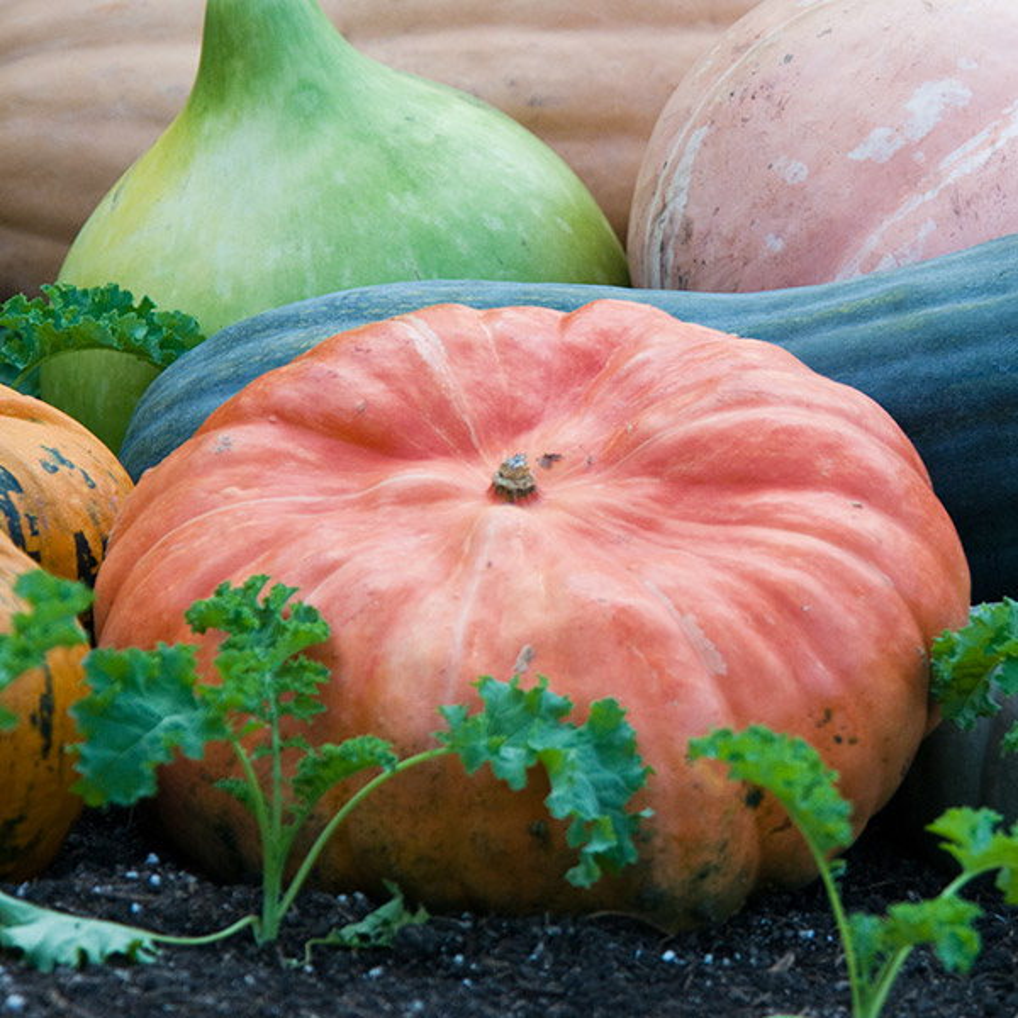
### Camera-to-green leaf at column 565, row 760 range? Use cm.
It's roughly 81.6 cm from the lens.

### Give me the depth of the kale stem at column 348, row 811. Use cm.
Depth: 85.8 cm.

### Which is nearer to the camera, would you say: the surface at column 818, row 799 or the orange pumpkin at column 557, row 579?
The surface at column 818, row 799.

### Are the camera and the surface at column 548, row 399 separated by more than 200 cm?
No.

